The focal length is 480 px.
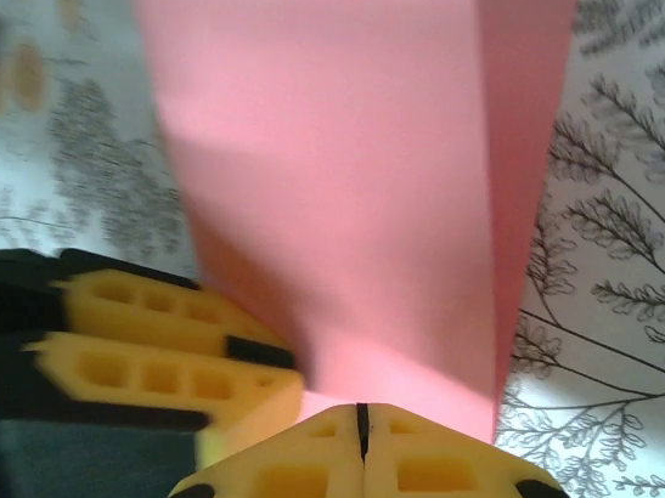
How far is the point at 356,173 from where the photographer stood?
0.376 feet

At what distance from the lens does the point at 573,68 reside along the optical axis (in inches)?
3.41

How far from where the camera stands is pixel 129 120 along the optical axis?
0.548 ft

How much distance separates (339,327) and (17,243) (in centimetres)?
18.8

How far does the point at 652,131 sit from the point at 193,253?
5.16 inches

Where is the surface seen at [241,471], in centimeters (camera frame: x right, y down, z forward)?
(-1.3, 3.1, 6.7)

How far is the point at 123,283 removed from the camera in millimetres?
131

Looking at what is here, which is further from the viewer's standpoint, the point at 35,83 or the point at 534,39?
the point at 35,83

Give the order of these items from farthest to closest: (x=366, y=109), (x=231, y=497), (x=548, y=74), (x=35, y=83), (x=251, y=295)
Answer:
(x=35, y=83), (x=251, y=295), (x=366, y=109), (x=548, y=74), (x=231, y=497)

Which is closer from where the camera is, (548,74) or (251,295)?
(548,74)

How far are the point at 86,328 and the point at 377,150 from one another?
0.273 feet

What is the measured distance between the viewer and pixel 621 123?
84mm

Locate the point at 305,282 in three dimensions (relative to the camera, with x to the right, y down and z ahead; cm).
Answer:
(-0.7, 0.9, 13.1)

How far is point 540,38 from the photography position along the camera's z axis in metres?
0.09

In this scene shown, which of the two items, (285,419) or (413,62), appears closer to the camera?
(413,62)

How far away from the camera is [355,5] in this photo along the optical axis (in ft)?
0.34

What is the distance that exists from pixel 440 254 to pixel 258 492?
0.06 m

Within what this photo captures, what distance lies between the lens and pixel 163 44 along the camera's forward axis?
0.15 m

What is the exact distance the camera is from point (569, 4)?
0.09 m

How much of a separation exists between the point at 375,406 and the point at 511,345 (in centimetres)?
3.6

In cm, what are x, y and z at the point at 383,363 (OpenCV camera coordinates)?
(1.3, 2.9, 12.1)

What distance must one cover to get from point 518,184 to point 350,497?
0.220 feet

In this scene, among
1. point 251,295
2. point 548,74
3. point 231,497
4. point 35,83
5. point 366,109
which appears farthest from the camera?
point 35,83
